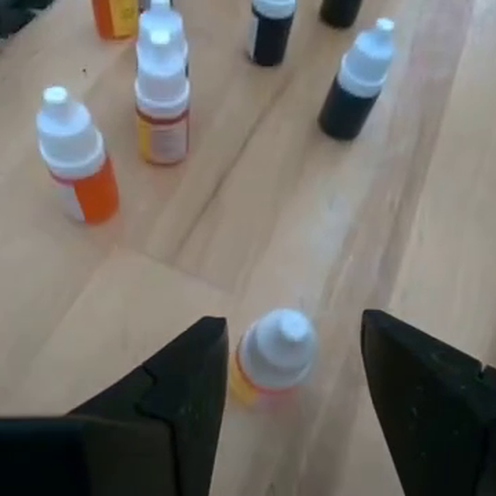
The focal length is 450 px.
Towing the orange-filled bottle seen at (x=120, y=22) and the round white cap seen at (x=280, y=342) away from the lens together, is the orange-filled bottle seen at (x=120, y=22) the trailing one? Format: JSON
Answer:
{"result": "no"}
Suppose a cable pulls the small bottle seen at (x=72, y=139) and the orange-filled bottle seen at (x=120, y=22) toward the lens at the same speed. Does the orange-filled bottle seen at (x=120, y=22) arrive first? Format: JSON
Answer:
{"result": "no"}
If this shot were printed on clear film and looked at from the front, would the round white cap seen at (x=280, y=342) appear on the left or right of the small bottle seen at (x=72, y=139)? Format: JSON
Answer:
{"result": "right"}
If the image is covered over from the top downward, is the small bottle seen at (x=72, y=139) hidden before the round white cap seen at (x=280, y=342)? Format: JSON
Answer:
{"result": "yes"}
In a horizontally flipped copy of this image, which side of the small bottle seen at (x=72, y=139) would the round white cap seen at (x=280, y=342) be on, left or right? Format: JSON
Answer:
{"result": "left"}
